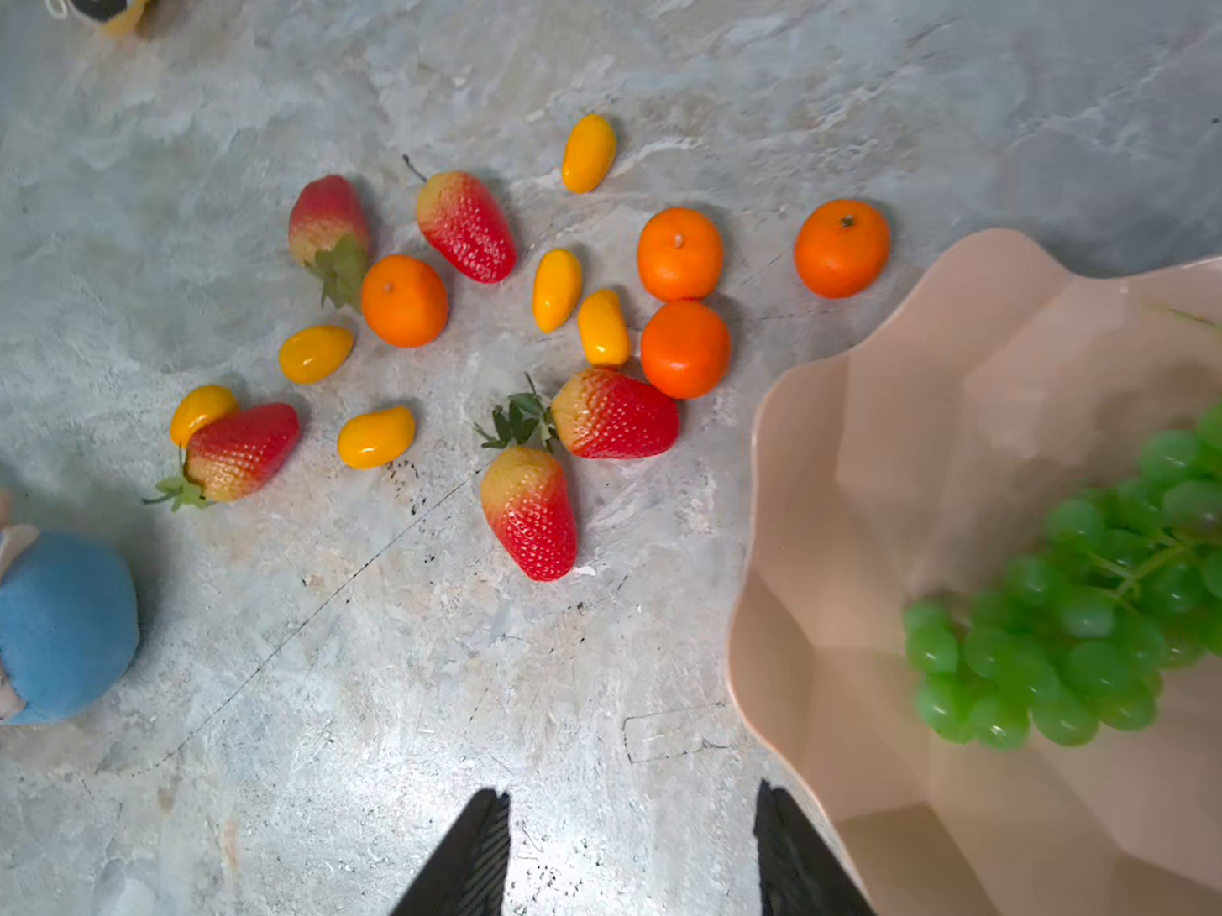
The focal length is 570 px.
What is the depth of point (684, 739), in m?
0.259
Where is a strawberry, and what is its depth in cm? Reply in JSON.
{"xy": [529, 515], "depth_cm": 25.7}
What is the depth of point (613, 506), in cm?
28.2
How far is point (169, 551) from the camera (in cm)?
30.6
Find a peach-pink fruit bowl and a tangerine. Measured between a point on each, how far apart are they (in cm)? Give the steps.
Peach-pink fruit bowl: pixel (930, 394), depth: about 24.4 cm
Tangerine: pixel (685, 348), depth: about 25.8 cm
Offset across the image: about 10.6 cm
Depth offset = 25.8 - 24.4 = 1.4 cm
Total distance = sqrt(offset across the image^2 + depth offset^2) = sqrt(10.6^2 + 1.4^2) = 10.7 cm
